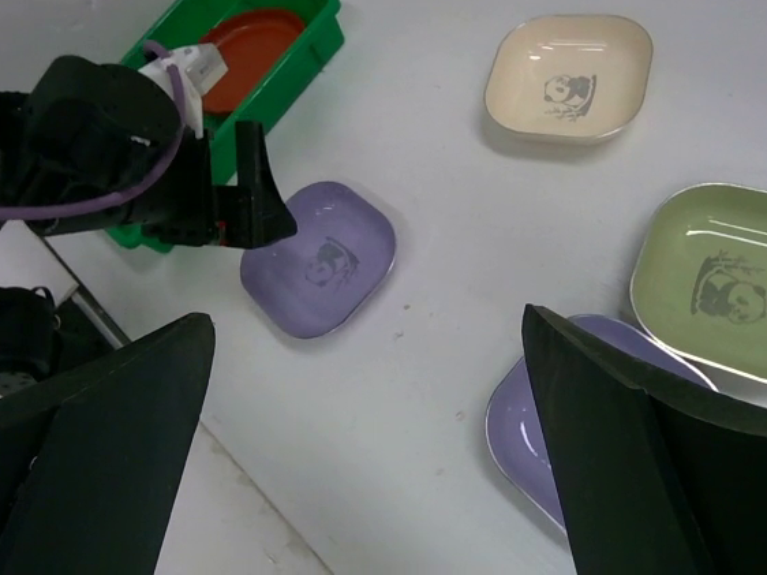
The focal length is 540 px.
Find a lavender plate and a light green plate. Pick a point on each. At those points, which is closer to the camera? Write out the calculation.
Lavender plate: pixel (309, 280), depth ~ 54.0 cm
Light green plate: pixel (725, 291), depth ~ 41.3 cm
Comparison: 41.3 < 54.0
Closer: light green plate
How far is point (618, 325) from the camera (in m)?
0.402
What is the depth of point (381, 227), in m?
0.523
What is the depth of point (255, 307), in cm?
54.9
